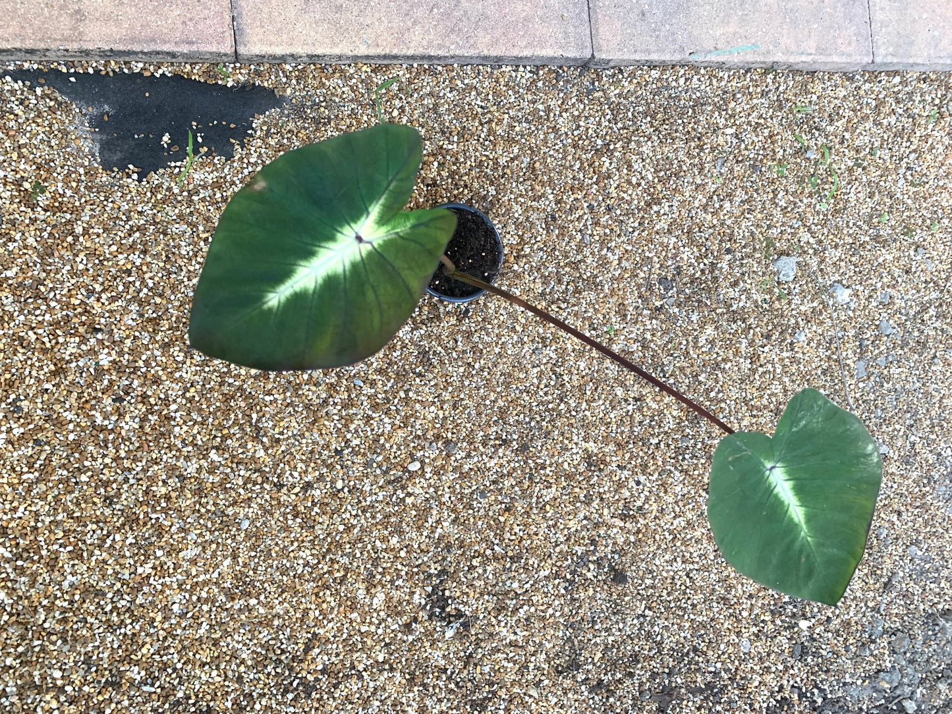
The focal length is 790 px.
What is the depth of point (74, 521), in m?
0.993
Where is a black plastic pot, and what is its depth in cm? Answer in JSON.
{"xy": [468, 255], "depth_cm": 105.0}
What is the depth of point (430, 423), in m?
1.066
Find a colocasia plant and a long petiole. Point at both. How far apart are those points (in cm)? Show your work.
Colocasia plant: at (379, 267), depth ~ 74.9 cm
Long petiole: at (580, 335), depth ~ 94.4 cm
Difference across the image ~ 22.3 cm
Depth difference = 94.4 - 74.9 = 19.5 cm
Distance = sqrt(difference across the image**2 + depth difference**2) = sqrt(22.3**2 + 19.5**2) = 29.6 cm
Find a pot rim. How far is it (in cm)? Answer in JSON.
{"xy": [497, 242], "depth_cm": 104.5}
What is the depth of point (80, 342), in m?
1.001
